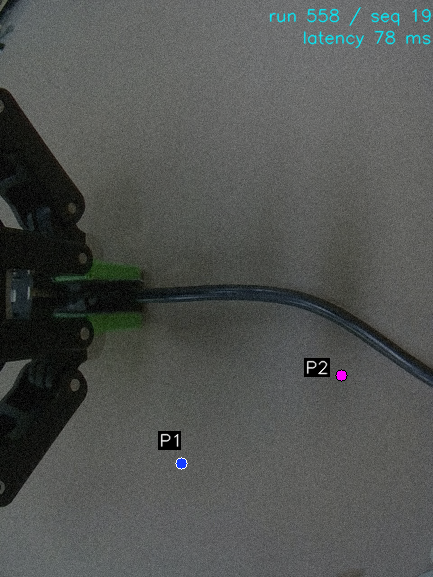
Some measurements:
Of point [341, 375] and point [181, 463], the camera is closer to point [341, 375].
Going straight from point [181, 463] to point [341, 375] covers 9 cm.
